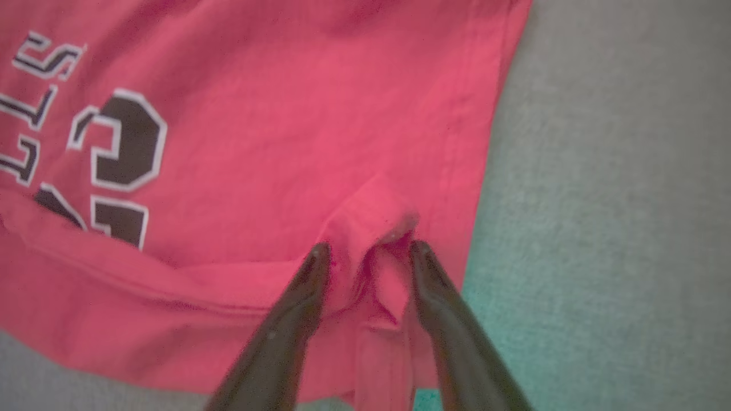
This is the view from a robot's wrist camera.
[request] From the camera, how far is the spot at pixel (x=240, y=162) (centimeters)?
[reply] Around 13.0 cm.
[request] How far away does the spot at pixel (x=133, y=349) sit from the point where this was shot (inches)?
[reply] I'd say 4.6 in.
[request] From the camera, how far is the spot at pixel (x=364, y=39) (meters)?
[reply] That's 0.134 m.
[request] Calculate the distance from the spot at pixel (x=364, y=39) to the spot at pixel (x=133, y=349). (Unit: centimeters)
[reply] Roughly 17.4 cm in a straight line.
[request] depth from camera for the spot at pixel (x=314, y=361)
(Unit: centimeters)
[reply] Depth: 11.3 cm.
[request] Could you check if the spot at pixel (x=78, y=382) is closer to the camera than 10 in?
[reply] yes
